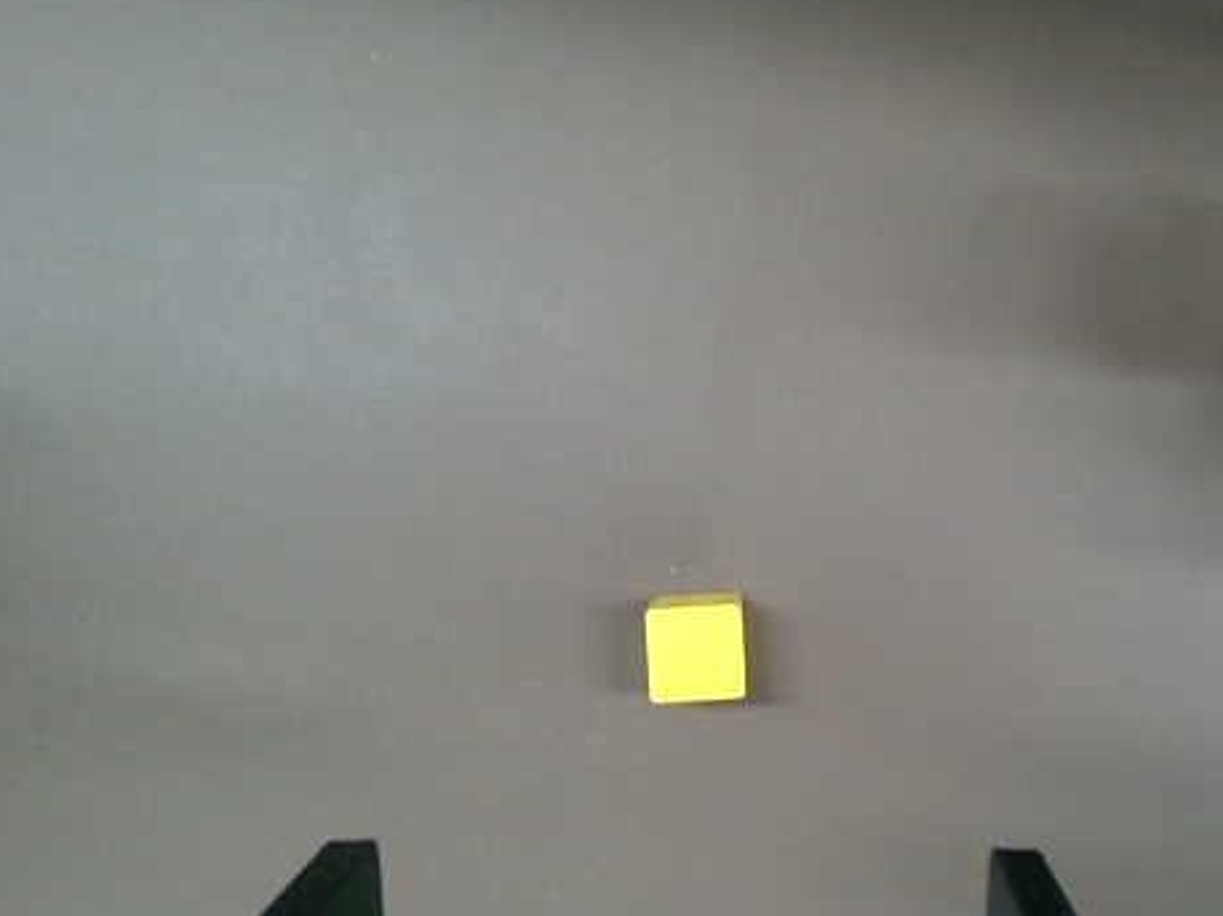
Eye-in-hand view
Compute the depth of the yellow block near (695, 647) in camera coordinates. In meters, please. It's 0.526m away.
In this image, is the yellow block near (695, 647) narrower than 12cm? Yep
